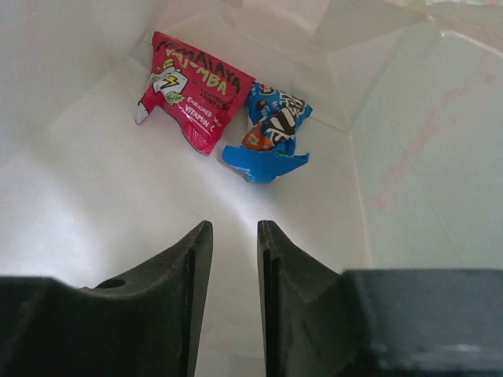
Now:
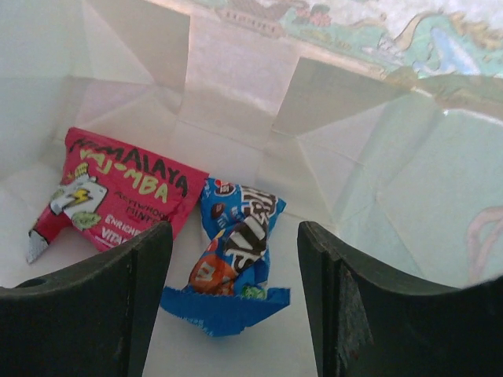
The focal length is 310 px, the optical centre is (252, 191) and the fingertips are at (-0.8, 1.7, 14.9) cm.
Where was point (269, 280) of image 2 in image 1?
[295, 153]
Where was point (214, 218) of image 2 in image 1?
[258, 109]
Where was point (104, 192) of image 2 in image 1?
[186, 80]
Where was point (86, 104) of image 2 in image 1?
[165, 14]
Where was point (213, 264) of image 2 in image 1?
[258, 136]
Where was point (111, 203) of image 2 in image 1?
[190, 88]
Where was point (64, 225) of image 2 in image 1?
[158, 102]
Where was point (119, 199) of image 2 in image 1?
[195, 87]
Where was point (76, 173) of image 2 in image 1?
[164, 66]
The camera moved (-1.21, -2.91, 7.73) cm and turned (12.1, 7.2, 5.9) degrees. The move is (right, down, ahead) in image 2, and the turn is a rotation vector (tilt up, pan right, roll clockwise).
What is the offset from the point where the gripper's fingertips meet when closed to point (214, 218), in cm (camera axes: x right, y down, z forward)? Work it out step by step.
In image 1: (258, 109)
Lens distortion: small
Without the rotation = (258, 109) rotated by (-12.1, -7.2, -5.9) degrees = (214, 178)
Parallax in y = 178 - 218 = -40 px
Pixels from centre = 178 - 191 = -13 px
Depth = (focal length * move down - pixels from centre * move ahead) / parallax = (310 * (-2.91) - (-13) * 7.73) / (-40) = (-902.1 - (-100.49)) / (-40) = -801.61 / (-40) = 20.0 cm
Right of the camera = (x - centre x) * depth / focal length = (214 - 252) * 20.0 / 310 = -2.5 cm
Down from the camera = (y - centre y) * depth / focal length = (218 - 191) * 20.0 / 310 = 1.7 cm
Offset = (right, down, depth) - fingertips = (-2.5, 1.7, 20.0) - (-0.8, 1.7, 14.9) = (-1.7, 0.0, 5.1) cm
Would closing now pinch that exact spot? no
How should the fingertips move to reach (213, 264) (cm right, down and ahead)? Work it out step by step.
In image 1: (258, 136)
Lens distortion: small
Without the rotation = (258, 136) rotated by (-12.1, -7.2, -5.9) degrees = (217, 204)
Parallax in y = 204 - 264 = -60 px
Pixels from centre = 204 - 191 = 13 px
Depth = (focal length * move down - pixels from centre * move ahead) / parallax = (310 * (-2.91) - 13 * 7.73) / (-60) = (-902.1 - 100.49) / (-60) = -1002.59 / (-60) = 16.7 cm
Right of the camera = (x - centre x) * depth / focal length = (213 - 252) * 16.7 / 310 = -2.1 cm
Down from the camera = (y - centre y) * depth / focal length = (264 - 191) * 16.7 / 310 = 3.9 cm
Offset = (right, down, depth) - fingertips = (-2.1, 3.9, 16.7) - (-0.8, 1.7, 14.9) = (-1.3, 2.2, 1.8) cm
Would closing now pinch that exact spot? no
